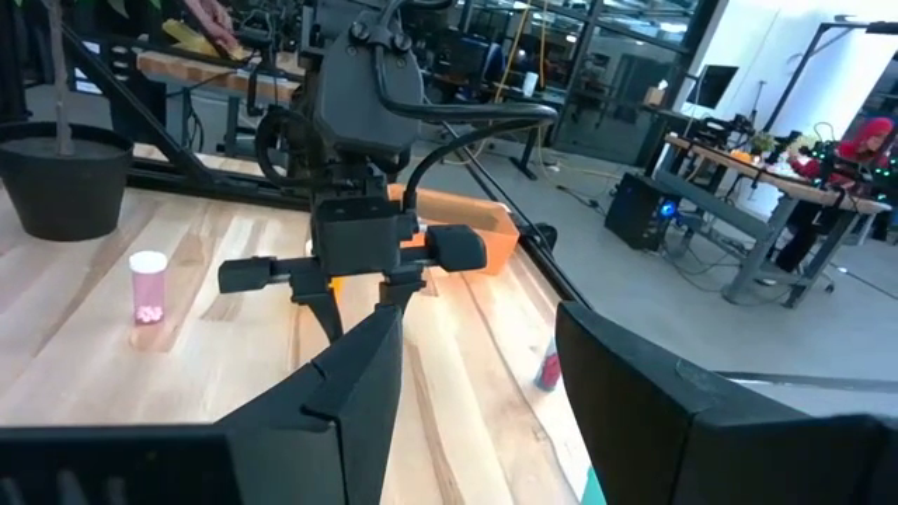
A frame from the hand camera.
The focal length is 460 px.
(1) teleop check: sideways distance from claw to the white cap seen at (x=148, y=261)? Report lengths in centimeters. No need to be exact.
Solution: 26 cm to the left or so.
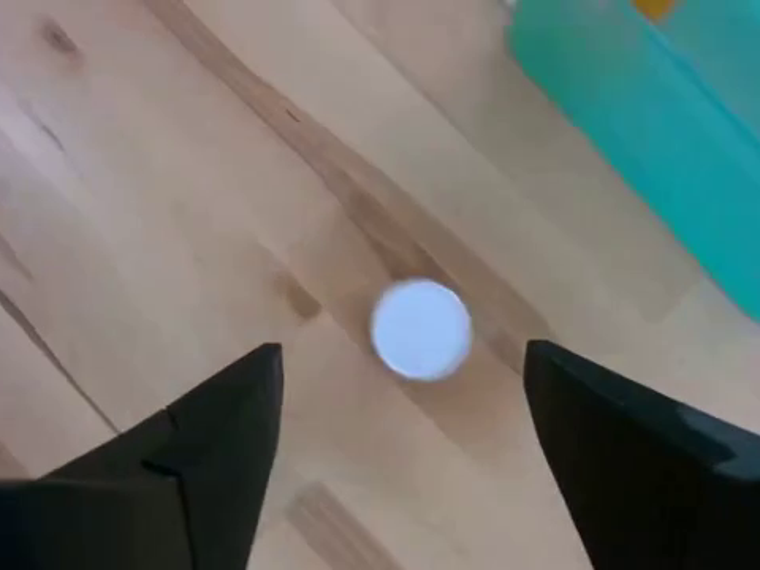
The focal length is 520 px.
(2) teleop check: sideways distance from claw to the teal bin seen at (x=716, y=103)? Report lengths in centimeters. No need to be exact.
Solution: 9 cm to the right or so.
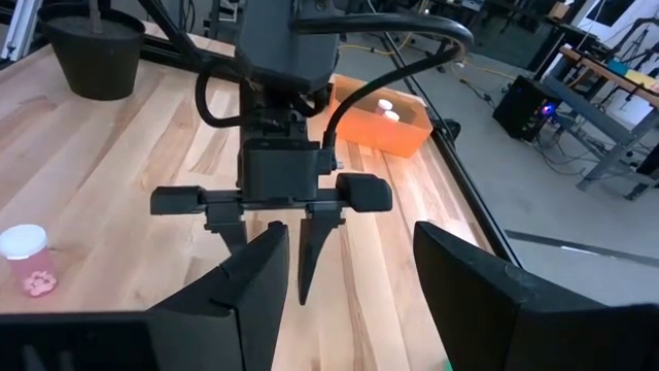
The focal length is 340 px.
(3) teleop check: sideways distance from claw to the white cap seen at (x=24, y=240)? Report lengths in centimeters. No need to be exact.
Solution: 23 cm to the left or so.
